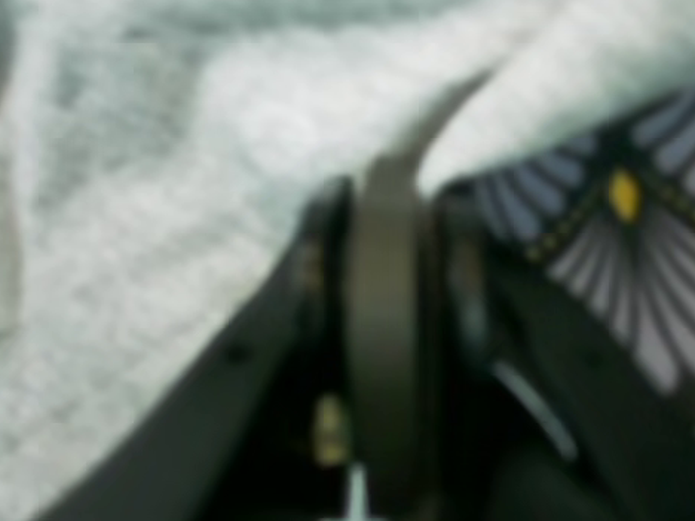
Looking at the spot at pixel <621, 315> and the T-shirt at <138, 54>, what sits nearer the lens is the spot at pixel <621, 315>.
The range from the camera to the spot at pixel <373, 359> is 92 mm.
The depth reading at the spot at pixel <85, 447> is 150 mm.
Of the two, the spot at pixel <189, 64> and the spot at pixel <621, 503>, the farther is the spot at pixel <189, 64>.
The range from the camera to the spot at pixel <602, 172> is 102 mm.
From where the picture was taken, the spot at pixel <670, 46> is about 92 mm away.
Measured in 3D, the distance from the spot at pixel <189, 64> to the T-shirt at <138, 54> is 10 mm.
